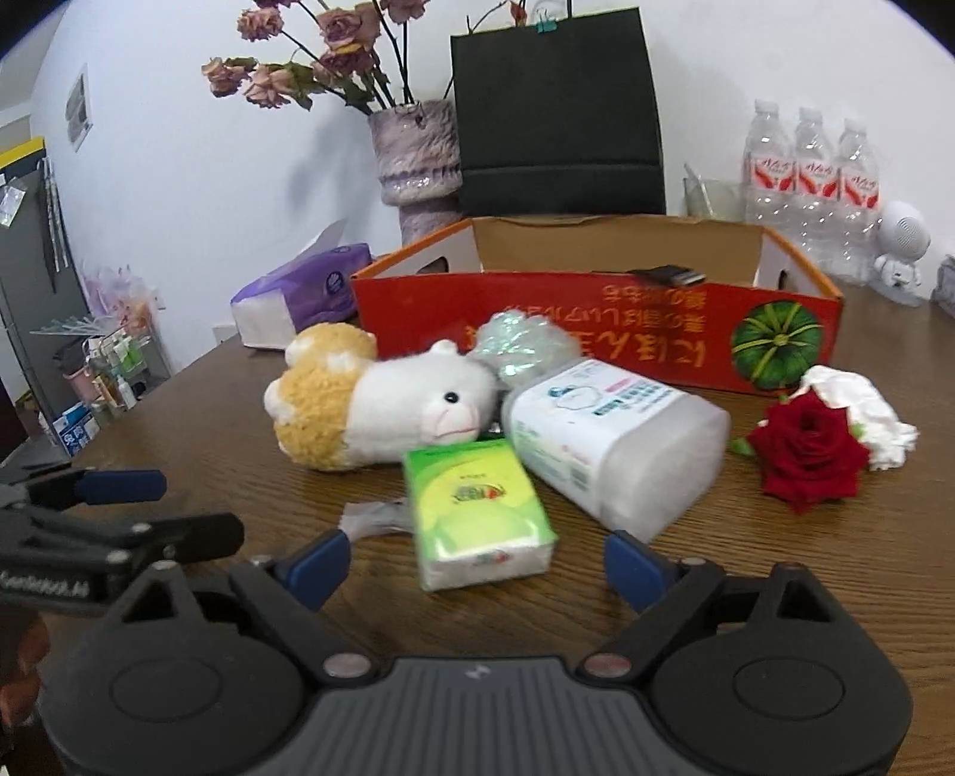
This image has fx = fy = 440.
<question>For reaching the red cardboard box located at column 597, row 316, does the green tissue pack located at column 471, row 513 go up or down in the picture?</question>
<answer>up</answer>
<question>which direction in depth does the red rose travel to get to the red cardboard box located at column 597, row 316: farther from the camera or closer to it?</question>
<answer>farther</answer>
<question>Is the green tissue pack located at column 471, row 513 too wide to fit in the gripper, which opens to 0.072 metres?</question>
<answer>no</answer>
